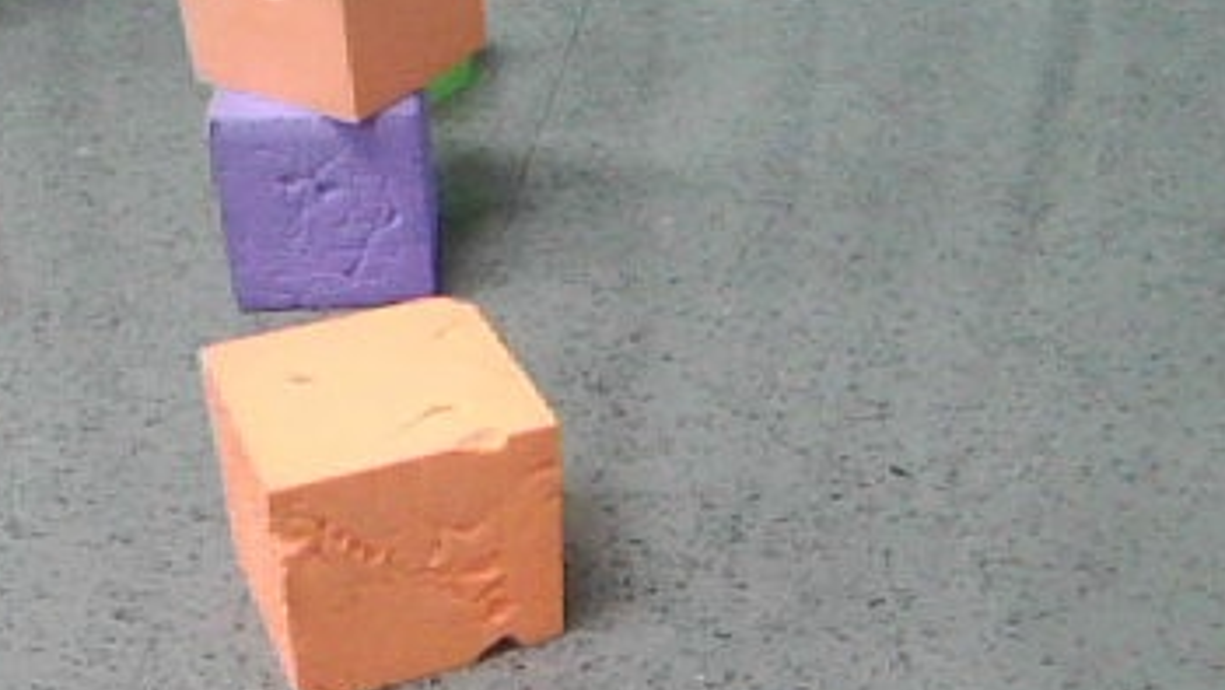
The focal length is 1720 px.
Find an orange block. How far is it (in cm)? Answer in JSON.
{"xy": [386, 439], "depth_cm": 34.8}
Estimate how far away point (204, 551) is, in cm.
42.0
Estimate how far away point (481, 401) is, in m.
0.359
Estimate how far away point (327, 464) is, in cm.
34.3
